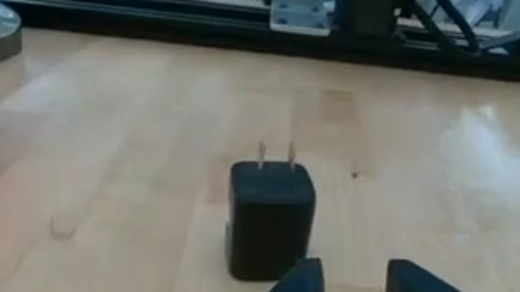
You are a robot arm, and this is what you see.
How wide is the small black charger block near (272, 217) from the gripper's point of view? 0.032 m
How long do you think the small black charger block near (272, 217) is? 0.048 m
